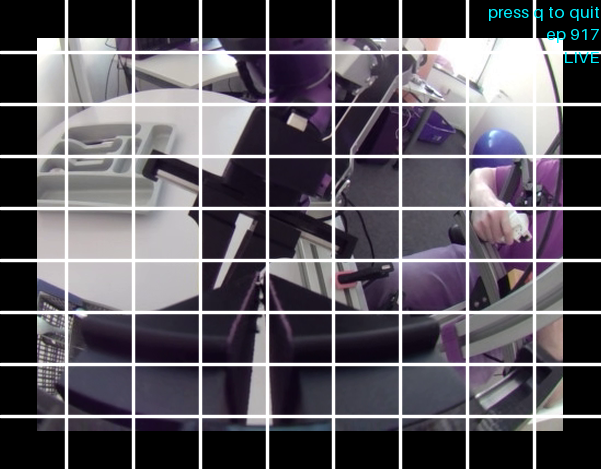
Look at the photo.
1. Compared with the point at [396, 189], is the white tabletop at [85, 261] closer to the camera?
yep
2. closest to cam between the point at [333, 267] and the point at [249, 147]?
the point at [249, 147]
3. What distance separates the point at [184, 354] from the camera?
3.7 cm
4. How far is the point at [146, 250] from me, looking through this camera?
38.2 cm
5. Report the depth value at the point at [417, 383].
3.6 cm
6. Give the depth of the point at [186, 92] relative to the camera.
68.4 cm
